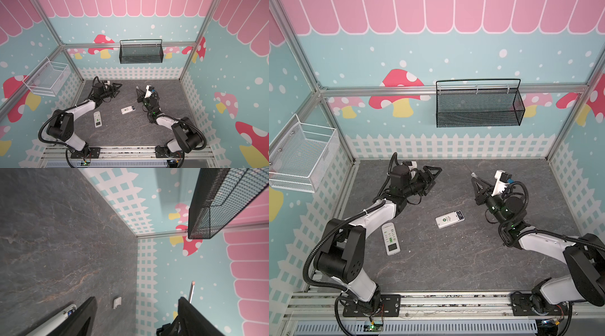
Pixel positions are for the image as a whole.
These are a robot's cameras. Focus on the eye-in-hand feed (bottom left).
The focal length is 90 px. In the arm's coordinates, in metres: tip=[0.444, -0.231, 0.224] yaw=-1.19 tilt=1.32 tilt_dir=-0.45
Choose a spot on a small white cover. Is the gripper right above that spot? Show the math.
Small white cover: at (117, 302)
Going straight down, the gripper lands at: (16, 292)
Offset right in the image ≈ 0.331 m
Offset up in the image ≈ -0.094 m
Image right, in the arm's axes = (cos(yaw), sin(yaw)) = (cos(-1.19), sin(-1.19)) = (0.372, -0.928)
Image up, in the arm's axes = (-sin(yaw), cos(yaw)) = (0.928, 0.372)
Move = offset right × image right + offset up × image up = 0.331 × (0.372, -0.928) + (-0.094) × (0.928, 0.372) = (0.036, -0.342) m
Goal = tip + move = (0.444, -0.231) + (0.036, -0.342) = (0.480, -0.573) m
Distance to move = √(0.036² + (-0.342)²) = 0.344 m
Lined up (within 0.02 m)? 0.344 ≥ 0.02, so no
